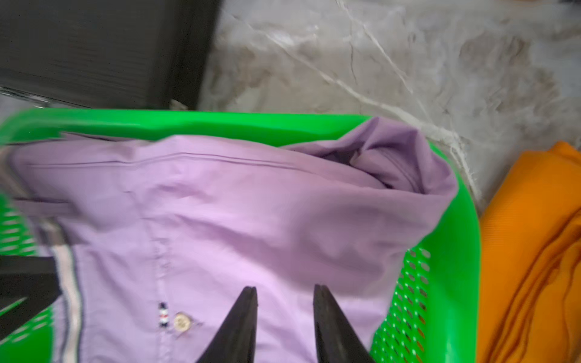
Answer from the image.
The in-plane displacement between the gripper axis and the basket located at [426, 331] amounts to 80 mm to the right and 37 mm down.
The distance separating the pale button located at [182, 320] from the fingertips is 114 mm.
From the viewpoint of this photo, the cloth located at [202, 216] is 137 mm away.
Along where the gripper points, the separation between its tips and the basket located at [426, 331] is 6 mm.
Compared with the jaws, the cloth located at [202, 216] is off to the left.
